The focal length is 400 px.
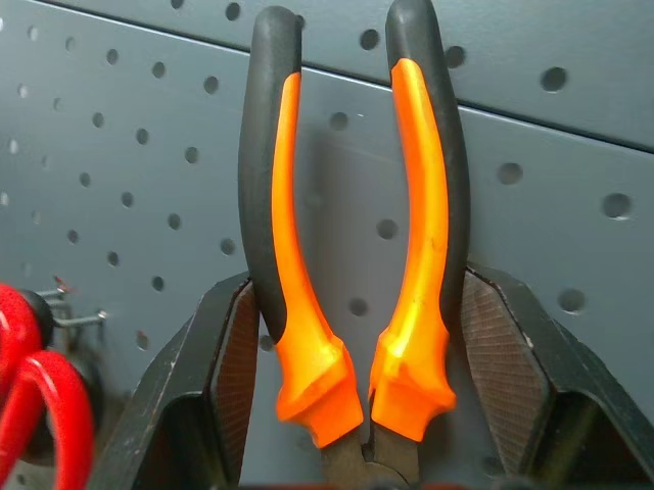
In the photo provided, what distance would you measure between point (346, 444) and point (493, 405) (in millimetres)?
33

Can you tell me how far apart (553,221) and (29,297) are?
16.7 cm

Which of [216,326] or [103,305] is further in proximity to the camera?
[103,305]

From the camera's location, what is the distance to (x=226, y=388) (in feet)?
0.22

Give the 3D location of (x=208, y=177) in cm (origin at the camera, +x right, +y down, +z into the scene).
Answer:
(-3.7, -2.3, 13.3)

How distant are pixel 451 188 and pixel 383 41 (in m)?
0.05

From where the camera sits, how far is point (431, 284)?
87mm

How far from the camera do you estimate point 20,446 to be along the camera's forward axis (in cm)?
13.5

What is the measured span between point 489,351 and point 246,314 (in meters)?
0.05

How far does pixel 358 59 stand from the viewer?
0.11 meters

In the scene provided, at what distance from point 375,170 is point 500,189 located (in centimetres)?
3.3

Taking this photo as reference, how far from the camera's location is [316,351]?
87 millimetres

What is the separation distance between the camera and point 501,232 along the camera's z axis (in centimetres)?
10.2

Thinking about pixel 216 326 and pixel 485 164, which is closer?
pixel 216 326

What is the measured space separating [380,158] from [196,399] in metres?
0.08

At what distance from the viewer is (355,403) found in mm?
89

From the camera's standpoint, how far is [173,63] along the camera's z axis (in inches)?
5.46

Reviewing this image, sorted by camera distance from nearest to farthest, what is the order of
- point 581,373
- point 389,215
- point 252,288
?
point 581,373, point 252,288, point 389,215

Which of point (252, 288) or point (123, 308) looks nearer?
point (252, 288)

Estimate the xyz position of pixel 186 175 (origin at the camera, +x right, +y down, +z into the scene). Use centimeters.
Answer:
(-4.6, -2.4, 13.6)

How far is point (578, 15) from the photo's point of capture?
3.73 inches

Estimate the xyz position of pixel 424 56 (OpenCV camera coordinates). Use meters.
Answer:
(0.023, -0.042, 0.090)

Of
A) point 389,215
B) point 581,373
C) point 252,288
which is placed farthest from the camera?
point 389,215
